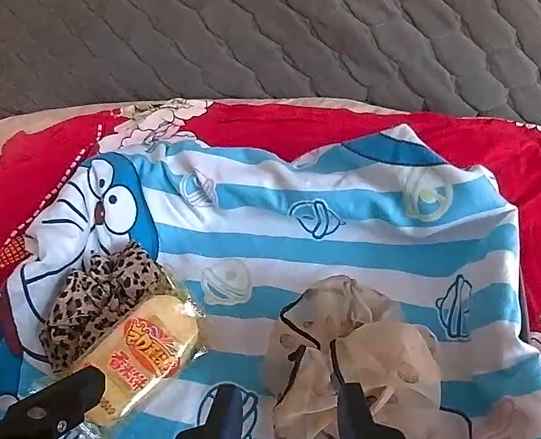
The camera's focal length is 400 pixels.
Query: Is the distance from the camera to the cream scrunchie at (349, 352) greater than the distance to point (218, 334)? Write 1 for yes and 0 for no.
Result: 0
Query: Work out how far the snack at (148, 359) is from the camera's viewpoint. Roughly is fine. Say it as you would aloud.
Result: Nineteen centimetres.
Query: Tell me the distance from the camera to point (390, 30). Roughly is fine. Say it as you would aloud.
Result: Forty centimetres.
Query: Give me the range from the camera to point (264, 166). Roughly is fine. Say it as you would aloud.
Result: Twenty-seven centimetres.
